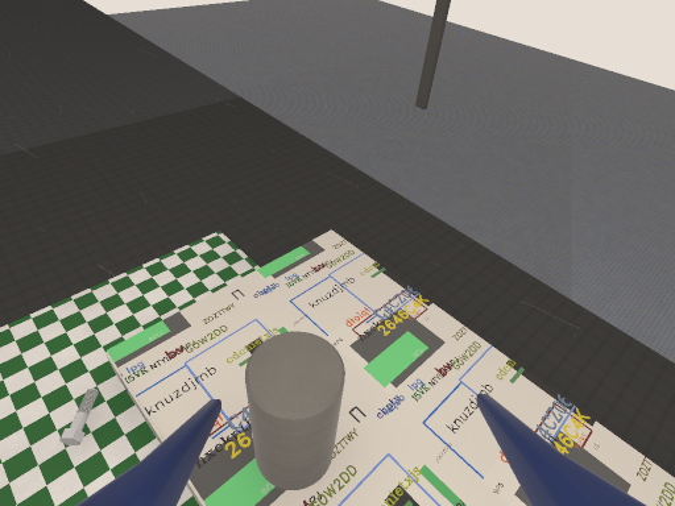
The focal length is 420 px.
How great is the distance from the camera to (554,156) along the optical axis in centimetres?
243.7

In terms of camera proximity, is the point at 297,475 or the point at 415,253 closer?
the point at 297,475

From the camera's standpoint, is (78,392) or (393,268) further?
(393,268)

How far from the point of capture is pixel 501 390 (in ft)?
0.626

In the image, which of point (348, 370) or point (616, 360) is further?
point (616, 360)

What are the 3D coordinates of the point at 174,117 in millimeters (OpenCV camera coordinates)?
(-157, -130, 406)

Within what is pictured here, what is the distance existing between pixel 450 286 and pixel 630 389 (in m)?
0.105

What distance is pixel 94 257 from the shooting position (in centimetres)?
25.8

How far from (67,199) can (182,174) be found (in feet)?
0.265

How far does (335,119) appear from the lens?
2.588 metres

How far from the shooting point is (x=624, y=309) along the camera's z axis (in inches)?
61.33

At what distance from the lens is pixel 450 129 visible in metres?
2.597

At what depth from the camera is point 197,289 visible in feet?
0.802

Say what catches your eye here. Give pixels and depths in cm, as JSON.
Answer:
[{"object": "bolt", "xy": [79, 419], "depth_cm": 17.7}, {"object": "book", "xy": [388, 392], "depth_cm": 18.6}, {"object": "cylinder", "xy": [294, 407], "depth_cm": 11.8}]

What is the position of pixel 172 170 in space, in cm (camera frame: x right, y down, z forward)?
(-13.3, -6.6, 33.7)

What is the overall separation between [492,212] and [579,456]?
1.915 metres

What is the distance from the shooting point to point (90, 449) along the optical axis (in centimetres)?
17.4

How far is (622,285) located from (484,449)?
1.827m
